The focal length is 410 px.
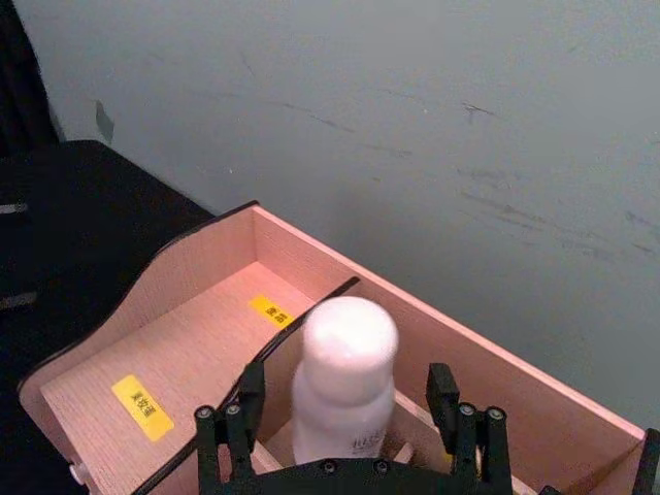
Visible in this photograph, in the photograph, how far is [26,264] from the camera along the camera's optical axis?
45.3 centimetres

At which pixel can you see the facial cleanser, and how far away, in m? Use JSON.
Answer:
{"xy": [345, 371], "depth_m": 0.141}

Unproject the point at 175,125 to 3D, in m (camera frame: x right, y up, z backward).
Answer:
(-0.196, 0.158, -0.523)

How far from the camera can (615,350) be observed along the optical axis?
27.1cm

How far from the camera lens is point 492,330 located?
33.3cm

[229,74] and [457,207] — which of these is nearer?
[457,207]

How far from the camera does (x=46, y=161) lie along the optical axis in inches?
25.37

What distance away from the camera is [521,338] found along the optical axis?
31.8cm

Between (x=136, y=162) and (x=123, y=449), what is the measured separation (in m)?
0.546

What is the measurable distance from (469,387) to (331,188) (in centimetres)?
21.7

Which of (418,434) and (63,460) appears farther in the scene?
(63,460)

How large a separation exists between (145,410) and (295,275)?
13.4 cm

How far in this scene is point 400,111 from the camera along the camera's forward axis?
0.974 ft

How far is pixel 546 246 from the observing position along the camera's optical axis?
0.889ft

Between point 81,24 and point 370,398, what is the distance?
2.179 feet

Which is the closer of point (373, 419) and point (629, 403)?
point (373, 419)

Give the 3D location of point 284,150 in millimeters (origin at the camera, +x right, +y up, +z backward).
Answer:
(-43, 97, -403)

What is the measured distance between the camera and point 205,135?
0.486m
